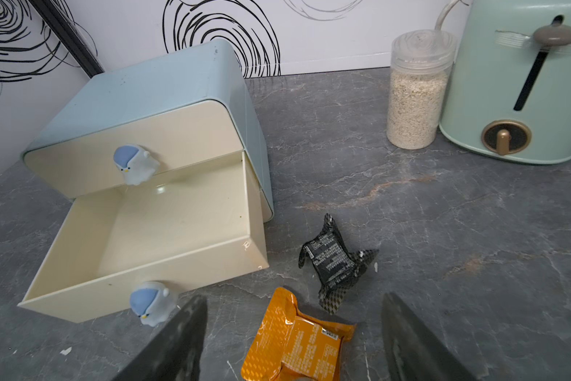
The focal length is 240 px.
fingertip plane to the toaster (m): 0.15
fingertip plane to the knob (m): 0.05
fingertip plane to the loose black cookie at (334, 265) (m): 0.10
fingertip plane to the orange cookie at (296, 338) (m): 0.06
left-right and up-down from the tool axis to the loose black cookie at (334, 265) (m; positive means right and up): +0.04, -0.10
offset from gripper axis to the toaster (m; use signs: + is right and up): +0.22, +0.06
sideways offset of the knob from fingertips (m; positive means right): -0.10
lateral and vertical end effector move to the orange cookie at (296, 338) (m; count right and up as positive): +0.00, -0.12
